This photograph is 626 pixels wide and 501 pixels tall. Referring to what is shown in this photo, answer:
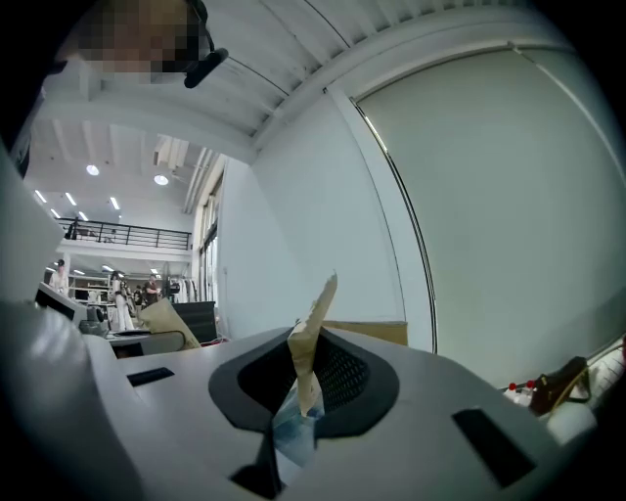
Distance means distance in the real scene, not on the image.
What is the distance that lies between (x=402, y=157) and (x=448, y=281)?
0.679 metres

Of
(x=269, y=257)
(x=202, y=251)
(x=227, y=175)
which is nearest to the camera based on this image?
(x=269, y=257)

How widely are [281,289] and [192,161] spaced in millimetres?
5611

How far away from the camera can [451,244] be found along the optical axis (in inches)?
19.86

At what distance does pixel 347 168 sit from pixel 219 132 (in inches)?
55.42

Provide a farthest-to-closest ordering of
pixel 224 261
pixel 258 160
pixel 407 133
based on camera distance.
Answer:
pixel 224 261
pixel 258 160
pixel 407 133

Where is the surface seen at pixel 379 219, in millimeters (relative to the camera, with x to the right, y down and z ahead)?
(284, -141, 599)

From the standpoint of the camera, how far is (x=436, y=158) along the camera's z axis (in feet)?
1.793

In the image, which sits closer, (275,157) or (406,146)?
(406,146)

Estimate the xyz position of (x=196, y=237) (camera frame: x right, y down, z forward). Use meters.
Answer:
(-4.110, -0.531, 4.397)

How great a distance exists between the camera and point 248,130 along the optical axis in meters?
1.328

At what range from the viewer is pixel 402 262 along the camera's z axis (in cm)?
50.0

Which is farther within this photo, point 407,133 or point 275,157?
point 275,157

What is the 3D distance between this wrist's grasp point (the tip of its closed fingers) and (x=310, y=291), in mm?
728

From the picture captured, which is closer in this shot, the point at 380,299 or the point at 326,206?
the point at 380,299

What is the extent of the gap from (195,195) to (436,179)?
655.6cm

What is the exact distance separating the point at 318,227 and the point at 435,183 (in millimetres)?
652

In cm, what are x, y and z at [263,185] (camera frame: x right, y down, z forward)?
(-46.7, -63.1, 128.6)

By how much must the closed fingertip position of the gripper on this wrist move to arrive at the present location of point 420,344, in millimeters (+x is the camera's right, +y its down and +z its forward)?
(388, 277, 302)

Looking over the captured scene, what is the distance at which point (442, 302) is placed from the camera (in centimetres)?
50.0

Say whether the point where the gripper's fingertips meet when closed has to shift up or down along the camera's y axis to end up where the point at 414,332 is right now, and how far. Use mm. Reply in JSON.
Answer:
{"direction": "down", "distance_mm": 233}

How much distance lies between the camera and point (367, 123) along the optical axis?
0.638m

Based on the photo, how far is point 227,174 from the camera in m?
2.180

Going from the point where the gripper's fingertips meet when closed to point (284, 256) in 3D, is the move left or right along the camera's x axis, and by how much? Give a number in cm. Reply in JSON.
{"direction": "left", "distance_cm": 19.0}

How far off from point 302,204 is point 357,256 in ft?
1.643

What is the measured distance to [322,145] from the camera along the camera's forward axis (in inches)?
34.00

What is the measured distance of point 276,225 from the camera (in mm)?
1087
